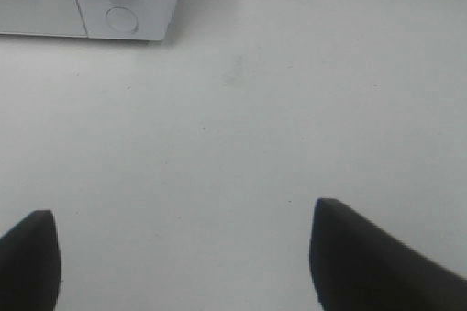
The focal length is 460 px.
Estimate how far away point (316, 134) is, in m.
0.45
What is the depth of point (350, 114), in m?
0.46
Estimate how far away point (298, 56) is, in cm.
51.8
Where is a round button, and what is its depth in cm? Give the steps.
Location: (121, 19)
Edges: (106, 20), (137, 20)
Size in pixels = 137 - 106 = 31 px
Real size ≈ 3.5 cm
Depth = focal length * real size / size in pixels = 460 * 3.5 / 31 = 51.9 cm
